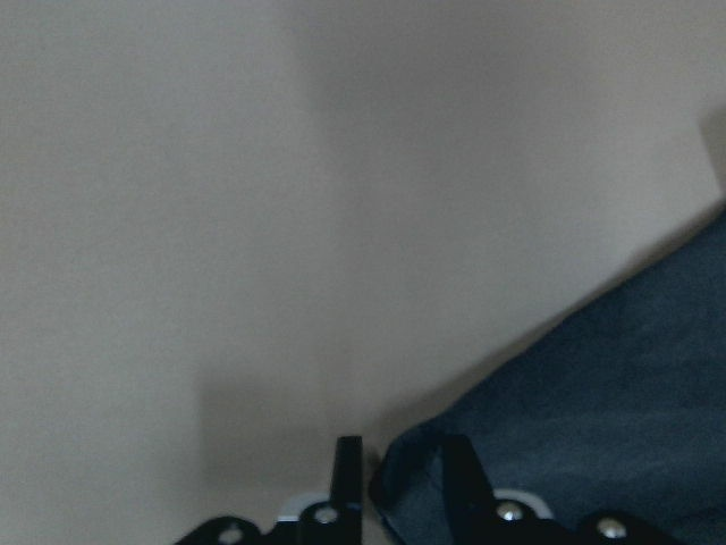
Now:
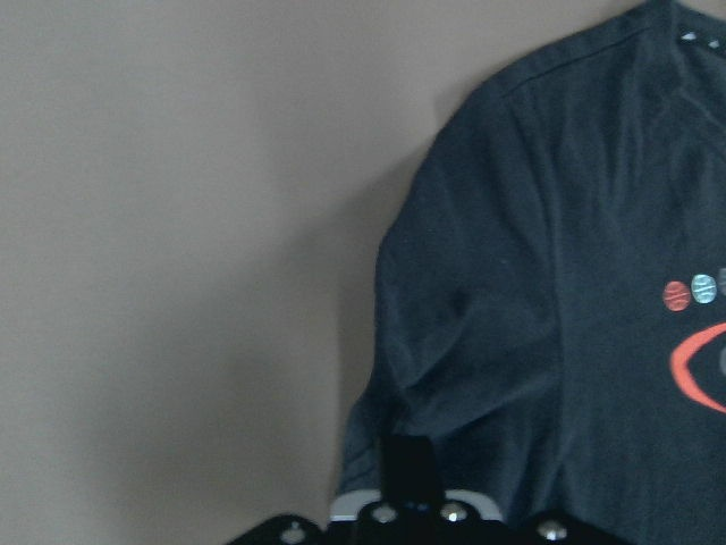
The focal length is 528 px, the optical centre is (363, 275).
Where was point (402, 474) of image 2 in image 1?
on the gripper
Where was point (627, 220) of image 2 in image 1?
out of view
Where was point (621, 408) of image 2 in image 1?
out of view
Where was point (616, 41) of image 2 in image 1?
out of view
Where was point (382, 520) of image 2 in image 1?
on the gripper
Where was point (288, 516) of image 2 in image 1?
on the gripper
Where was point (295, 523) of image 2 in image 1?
on the gripper
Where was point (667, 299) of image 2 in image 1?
out of view
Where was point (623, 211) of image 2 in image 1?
out of view
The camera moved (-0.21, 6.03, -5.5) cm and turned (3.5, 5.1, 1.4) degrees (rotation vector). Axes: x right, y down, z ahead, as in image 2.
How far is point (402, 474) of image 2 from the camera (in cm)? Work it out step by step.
Same point in image 1: it moves with the camera, so can't triangulate
Depth ≈ 12.8 cm
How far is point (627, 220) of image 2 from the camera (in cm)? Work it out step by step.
Same point in image 1: out of view, so can't triangulate
Depth ≈ 25.9 cm
